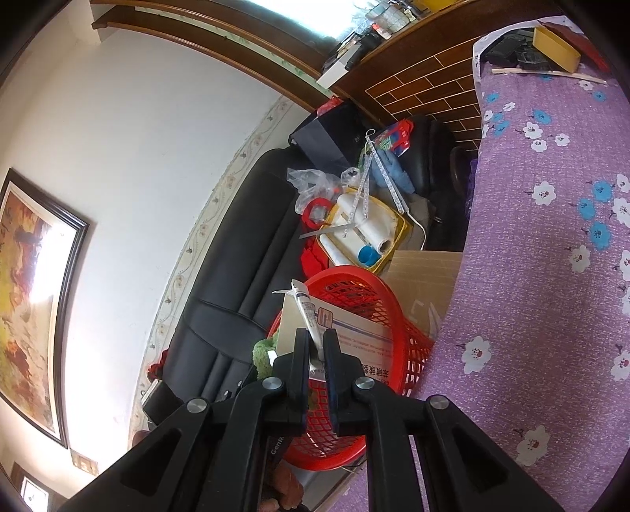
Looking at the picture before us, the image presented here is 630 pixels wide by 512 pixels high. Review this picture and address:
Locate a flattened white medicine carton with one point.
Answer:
[354, 334]

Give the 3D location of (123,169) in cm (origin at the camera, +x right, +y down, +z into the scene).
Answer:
(-102.7, -56.2, 93.1)

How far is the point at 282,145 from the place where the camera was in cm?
127.8

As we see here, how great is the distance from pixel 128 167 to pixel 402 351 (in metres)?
1.46

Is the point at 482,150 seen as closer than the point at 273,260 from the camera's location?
Yes

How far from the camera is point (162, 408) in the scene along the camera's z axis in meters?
0.12

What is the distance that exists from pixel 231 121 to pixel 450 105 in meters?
1.13

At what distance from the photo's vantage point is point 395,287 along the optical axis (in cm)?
41.4

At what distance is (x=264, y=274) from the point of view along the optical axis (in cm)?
105.4

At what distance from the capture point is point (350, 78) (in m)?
0.73

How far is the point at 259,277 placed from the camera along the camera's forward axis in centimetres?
105.3

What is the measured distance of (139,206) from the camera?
1.02 m

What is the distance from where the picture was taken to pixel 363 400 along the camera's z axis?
7.0cm

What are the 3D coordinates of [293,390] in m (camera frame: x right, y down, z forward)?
(-0.006, 0.042, 0.078)

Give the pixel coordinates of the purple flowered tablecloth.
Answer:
(551, 275)

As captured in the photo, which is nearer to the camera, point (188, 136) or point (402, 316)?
point (402, 316)

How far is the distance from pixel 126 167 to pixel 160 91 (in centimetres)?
50.7

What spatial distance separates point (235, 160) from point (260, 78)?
1.605ft

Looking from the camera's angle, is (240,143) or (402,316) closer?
(402,316)
